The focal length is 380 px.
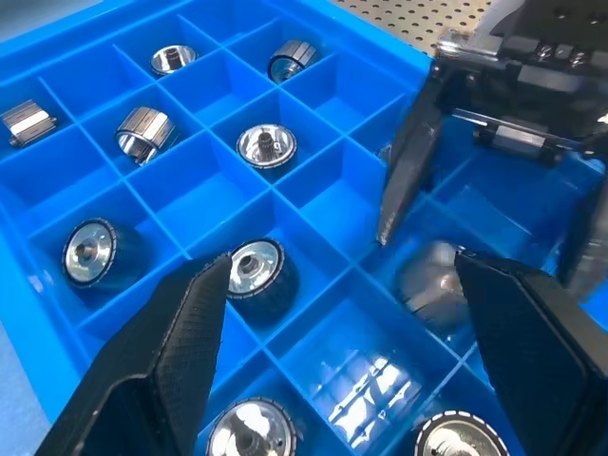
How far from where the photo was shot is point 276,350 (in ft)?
0.54

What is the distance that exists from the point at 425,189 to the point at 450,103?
48 mm

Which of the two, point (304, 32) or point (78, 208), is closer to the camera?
point (78, 208)

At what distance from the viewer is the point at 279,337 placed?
155 mm

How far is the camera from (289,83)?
0.744 ft

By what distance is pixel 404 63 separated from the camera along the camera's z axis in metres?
0.21

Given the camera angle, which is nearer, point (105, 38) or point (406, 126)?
point (406, 126)

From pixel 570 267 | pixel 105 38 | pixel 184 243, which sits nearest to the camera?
pixel 570 267

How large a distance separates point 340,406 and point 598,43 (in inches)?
6.46

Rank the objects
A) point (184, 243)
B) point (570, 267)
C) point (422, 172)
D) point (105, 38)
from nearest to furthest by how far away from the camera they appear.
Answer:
point (570, 267)
point (422, 172)
point (184, 243)
point (105, 38)

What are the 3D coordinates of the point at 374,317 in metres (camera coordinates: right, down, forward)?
(0.034, 0.042, 0.179)

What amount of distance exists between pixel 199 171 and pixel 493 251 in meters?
0.16

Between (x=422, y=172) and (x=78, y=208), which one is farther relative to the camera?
(x=78, y=208)

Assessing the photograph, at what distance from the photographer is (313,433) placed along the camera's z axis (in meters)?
0.15

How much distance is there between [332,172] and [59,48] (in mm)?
187

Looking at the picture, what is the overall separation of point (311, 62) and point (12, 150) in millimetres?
192

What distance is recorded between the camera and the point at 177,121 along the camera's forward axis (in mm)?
230

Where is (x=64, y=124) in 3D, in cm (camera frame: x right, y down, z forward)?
(-15.0, -6.6, 23.1)

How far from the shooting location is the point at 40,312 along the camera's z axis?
0.14m

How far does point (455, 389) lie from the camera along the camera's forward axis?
15.4cm

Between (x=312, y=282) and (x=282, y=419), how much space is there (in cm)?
7.1

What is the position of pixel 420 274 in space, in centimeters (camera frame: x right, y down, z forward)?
(5.1, 1.9, 16.3)

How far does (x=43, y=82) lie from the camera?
226 mm
